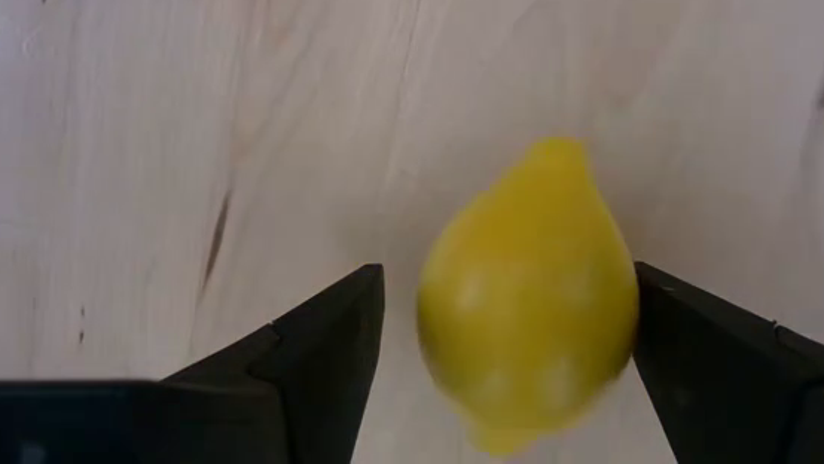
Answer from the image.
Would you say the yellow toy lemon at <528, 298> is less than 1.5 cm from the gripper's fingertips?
No

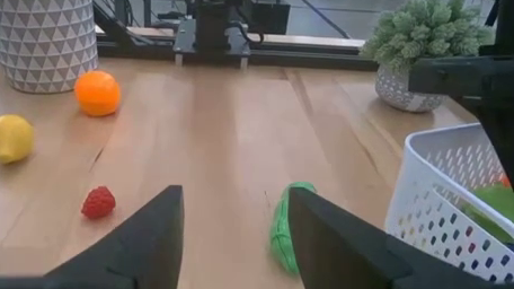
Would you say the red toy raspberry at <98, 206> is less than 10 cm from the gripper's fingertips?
No

